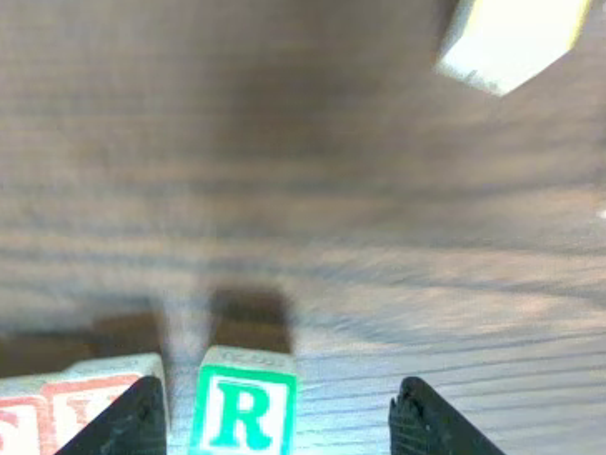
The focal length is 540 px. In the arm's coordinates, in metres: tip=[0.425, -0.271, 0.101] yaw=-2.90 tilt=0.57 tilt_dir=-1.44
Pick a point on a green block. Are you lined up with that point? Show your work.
Green block: pixel (248, 380)
Spot straight below the gripper: (252, 347)
Gap right in the image ≈ -0.002 m
Gap up in the image ≈ -0.007 m
Image right, in the arm's axes = (cos(yaw), sin(yaw)) = (cos(-2.90), sin(-2.90)) = (-0.971, -0.239)
Image up, in the arm's axes = (-sin(yaw), cos(yaw)) = (0.239, -0.971)
Move = gap right × image right + gap up × image up = -0.002 × (-0.971, -0.239) + (-0.007) × (0.239, -0.971) = (0.000, 0.007) m
Target = tip + move = (0.425, -0.271) + (0.000, 0.007) = (0.425, -0.264) m
Length of the move = √(0.000² + 0.007²) = 0.007 m
Lined up (within 0.02 m)? 0.007 < 0.02, so yes
